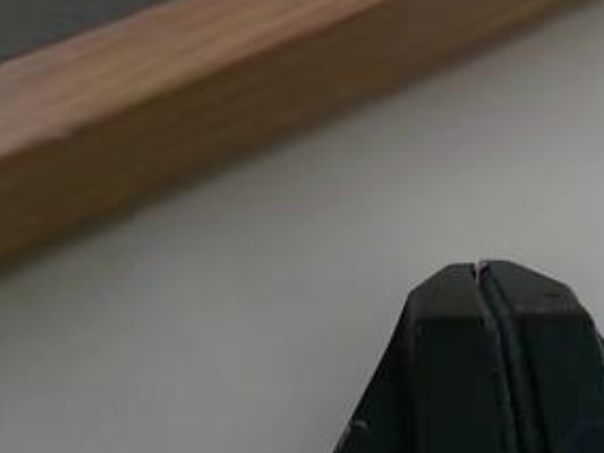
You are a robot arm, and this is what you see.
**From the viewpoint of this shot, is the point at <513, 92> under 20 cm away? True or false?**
true

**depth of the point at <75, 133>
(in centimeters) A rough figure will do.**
10

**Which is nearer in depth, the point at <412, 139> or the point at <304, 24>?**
point at <304, 24>

